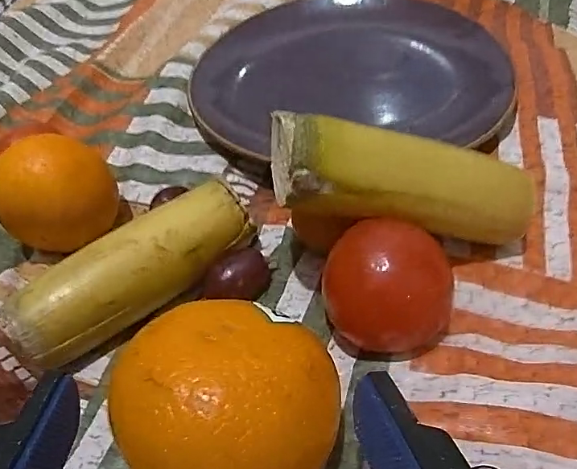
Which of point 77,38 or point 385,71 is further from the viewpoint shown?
point 77,38

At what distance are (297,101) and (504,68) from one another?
0.124m

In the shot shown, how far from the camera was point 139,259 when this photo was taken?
177 millimetres

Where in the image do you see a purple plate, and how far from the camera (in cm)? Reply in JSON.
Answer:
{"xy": [356, 64], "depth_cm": 29.0}

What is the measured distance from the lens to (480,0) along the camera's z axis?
1.169 feet

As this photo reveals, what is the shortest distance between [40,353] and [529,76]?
30.4 cm

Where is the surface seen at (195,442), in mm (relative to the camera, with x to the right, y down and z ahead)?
(-21, 49, 110)

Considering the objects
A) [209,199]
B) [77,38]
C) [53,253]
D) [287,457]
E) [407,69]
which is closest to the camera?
[287,457]

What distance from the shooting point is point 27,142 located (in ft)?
0.661

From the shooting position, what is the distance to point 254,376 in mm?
117

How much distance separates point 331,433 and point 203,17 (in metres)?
0.346

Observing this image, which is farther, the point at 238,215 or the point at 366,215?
the point at 238,215

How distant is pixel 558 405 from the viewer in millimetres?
142

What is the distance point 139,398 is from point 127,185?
0.152 m

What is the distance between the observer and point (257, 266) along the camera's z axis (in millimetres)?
189

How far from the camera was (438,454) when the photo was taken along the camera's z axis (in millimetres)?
84

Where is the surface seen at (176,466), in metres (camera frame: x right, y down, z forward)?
(-0.026, 0.057, 0.111)

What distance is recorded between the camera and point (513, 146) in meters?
0.233
